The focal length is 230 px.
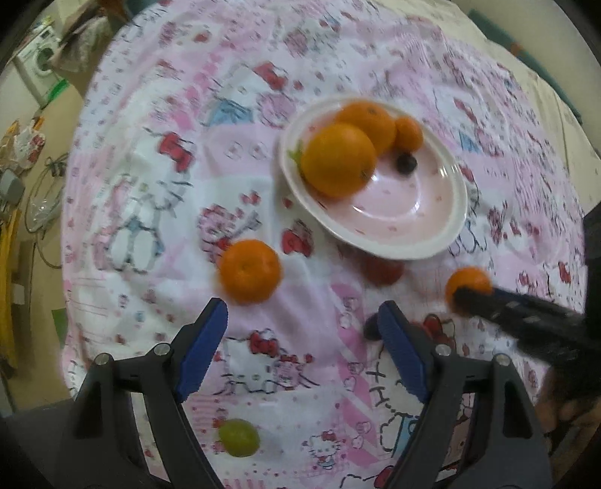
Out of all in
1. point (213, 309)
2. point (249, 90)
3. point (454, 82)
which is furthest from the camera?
point (454, 82)

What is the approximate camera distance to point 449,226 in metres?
0.191

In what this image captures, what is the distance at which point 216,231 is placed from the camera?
17.1cm

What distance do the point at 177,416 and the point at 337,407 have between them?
0.489ft

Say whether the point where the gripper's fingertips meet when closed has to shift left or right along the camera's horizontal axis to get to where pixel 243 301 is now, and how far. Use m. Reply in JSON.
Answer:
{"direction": "left", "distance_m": 0.039}

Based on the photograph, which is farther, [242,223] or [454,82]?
[454,82]

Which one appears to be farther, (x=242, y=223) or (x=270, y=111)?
(x=270, y=111)

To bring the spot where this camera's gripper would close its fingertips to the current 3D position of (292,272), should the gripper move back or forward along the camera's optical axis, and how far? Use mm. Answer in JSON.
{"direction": "forward", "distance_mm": 46}

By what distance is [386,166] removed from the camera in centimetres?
22.9

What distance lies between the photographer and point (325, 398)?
5.92 inches

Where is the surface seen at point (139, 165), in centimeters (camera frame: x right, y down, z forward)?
(-14.4, -6.8, 16.1)

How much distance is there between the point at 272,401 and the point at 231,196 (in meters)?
0.165

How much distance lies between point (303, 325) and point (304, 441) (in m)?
0.100

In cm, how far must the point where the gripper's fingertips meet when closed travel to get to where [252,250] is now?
4.8

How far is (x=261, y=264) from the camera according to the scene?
14.9cm

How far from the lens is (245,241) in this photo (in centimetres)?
15.6

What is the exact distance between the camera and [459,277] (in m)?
0.146

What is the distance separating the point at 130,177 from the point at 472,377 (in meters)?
0.260

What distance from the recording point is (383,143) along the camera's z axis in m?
0.196

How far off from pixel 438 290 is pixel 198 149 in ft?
0.862

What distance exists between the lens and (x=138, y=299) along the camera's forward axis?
14.0 centimetres

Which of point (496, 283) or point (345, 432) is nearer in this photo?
point (345, 432)

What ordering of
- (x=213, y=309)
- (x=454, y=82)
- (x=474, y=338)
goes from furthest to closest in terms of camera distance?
(x=454, y=82) → (x=474, y=338) → (x=213, y=309)

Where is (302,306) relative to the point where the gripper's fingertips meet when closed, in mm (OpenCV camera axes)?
(1, 14, 41)

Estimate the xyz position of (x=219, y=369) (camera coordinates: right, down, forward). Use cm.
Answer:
(-6.1, 9.4, 14.3)

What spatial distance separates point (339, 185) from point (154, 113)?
0.202 metres

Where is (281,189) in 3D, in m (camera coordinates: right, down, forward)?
(-0.017, -0.044, 0.191)
